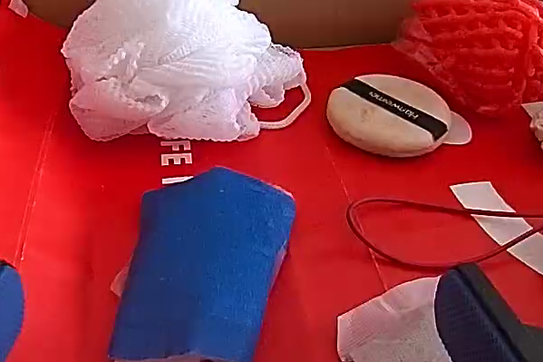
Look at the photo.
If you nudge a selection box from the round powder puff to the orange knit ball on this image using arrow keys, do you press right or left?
right
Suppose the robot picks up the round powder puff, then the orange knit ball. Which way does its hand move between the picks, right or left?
right
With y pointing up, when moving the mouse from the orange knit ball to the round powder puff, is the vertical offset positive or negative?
negative
